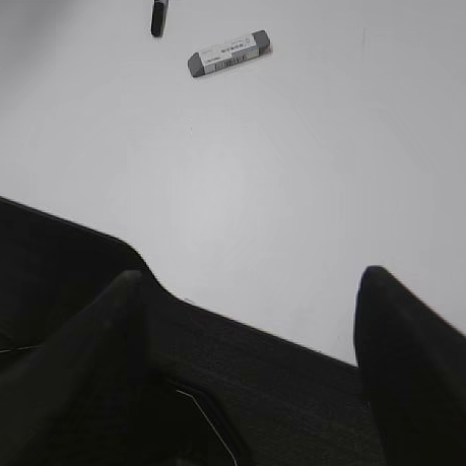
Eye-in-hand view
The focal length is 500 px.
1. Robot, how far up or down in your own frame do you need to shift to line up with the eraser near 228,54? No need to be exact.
up: 0.02 meters
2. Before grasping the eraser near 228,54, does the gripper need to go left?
yes
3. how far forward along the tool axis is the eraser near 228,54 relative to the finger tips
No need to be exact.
about 0.29 meters
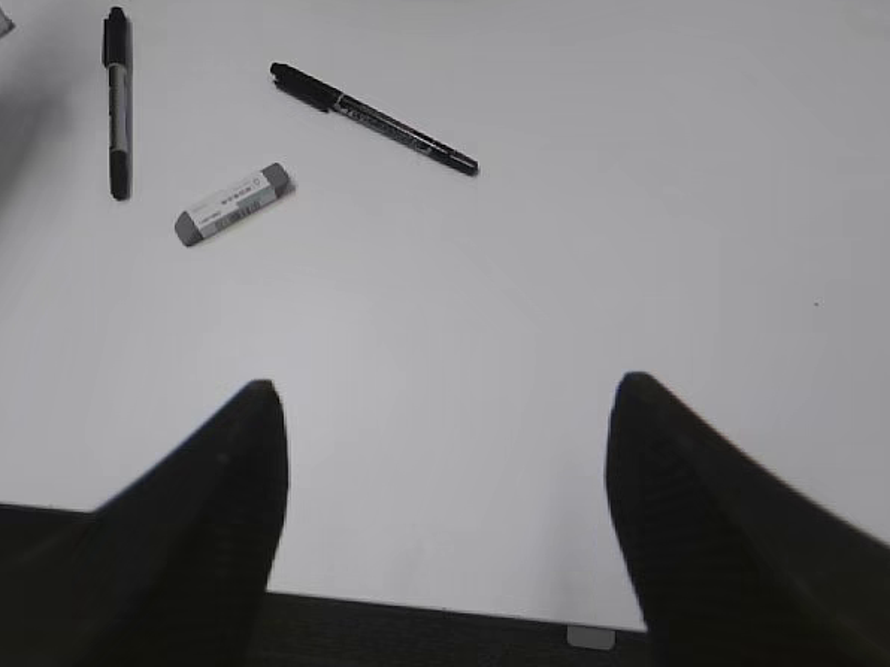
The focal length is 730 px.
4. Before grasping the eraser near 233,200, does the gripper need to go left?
yes
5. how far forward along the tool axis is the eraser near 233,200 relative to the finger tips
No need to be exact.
about 0.27 meters
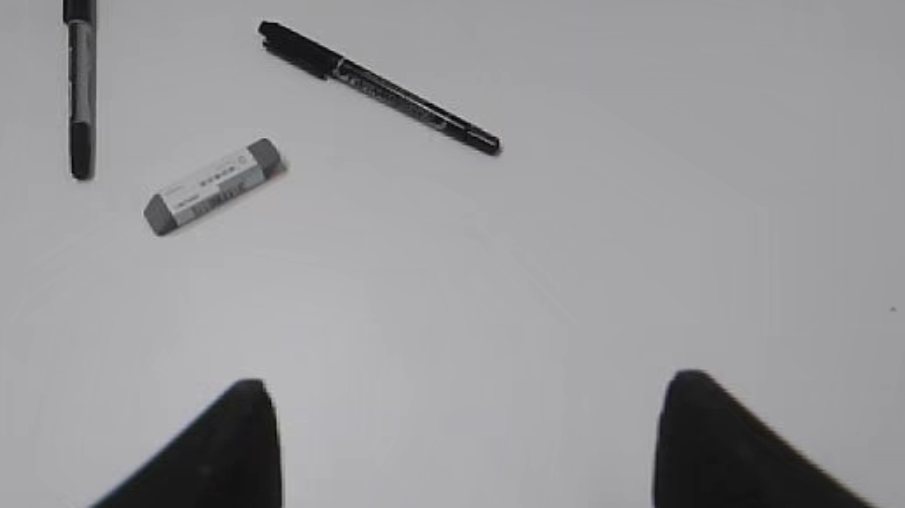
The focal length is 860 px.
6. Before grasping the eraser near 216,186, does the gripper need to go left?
yes
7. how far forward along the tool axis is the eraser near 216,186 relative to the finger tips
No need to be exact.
about 0.27 meters
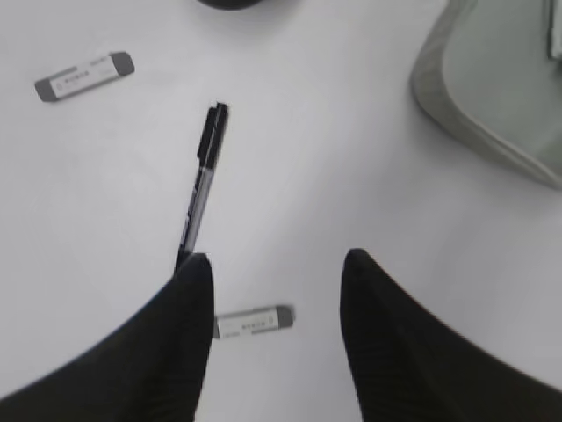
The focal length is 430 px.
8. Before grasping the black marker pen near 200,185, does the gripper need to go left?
yes
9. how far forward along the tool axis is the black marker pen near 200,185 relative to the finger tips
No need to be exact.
about 0.18 meters
